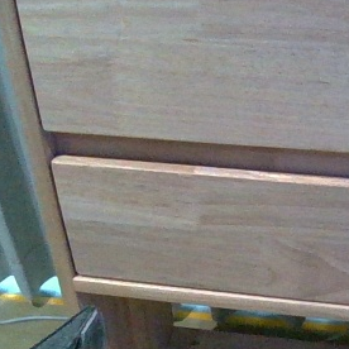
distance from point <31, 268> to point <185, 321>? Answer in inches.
16.0

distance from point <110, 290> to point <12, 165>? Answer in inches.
24.3

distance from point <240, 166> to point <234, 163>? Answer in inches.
0.2

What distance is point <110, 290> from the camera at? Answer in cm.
51.8

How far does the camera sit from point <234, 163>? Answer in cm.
42.7

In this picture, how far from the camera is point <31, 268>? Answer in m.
1.180

